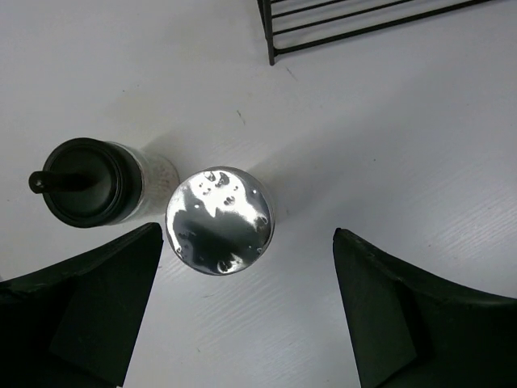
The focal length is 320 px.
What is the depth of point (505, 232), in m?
0.299
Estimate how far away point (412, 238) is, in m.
0.305
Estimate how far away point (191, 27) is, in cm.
31.5
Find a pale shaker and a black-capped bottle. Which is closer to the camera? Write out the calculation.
Pale shaker: at (219, 219), depth ≈ 16.7 cm
Black-capped bottle: at (87, 182), depth ≈ 20.7 cm
Comparison: 16.7 < 20.7
Closer to the camera: pale shaker
